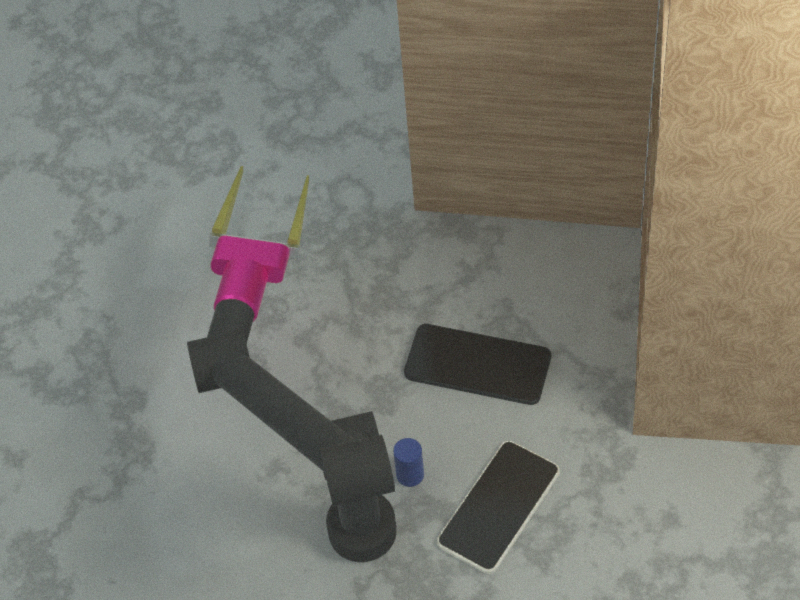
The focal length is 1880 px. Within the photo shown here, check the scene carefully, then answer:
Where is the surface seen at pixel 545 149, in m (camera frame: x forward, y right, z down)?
(2.120, 0.164, -0.170)

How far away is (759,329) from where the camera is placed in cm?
186.7

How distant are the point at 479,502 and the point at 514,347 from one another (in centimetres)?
20.1

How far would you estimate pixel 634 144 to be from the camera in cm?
209.0

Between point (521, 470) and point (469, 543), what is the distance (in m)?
0.104

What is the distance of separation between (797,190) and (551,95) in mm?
428

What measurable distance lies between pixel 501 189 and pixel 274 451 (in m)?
0.409

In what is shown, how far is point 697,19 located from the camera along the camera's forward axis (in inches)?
59.50

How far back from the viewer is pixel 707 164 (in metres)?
1.662

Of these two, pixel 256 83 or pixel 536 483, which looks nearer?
pixel 536 483

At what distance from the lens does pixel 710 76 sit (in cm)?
156.6

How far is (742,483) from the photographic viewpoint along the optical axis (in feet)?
6.632

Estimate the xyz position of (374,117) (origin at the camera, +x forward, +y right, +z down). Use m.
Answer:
(2.339, -0.032, -0.227)

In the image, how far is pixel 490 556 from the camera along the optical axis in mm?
1981

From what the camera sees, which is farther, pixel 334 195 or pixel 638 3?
pixel 334 195

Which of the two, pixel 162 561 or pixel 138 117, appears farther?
pixel 138 117

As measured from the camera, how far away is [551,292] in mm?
2176
